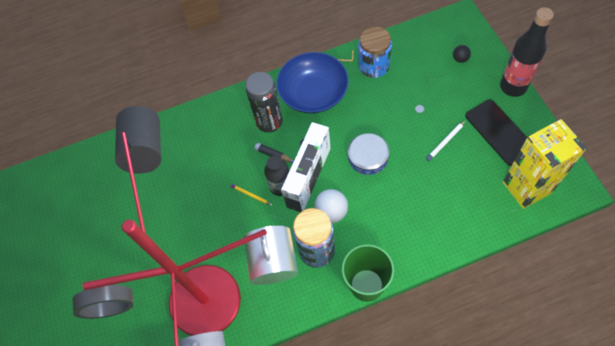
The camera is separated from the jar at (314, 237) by 0.982 m.
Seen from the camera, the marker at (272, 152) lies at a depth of 1.207 m.
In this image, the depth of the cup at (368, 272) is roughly 1.092 m.
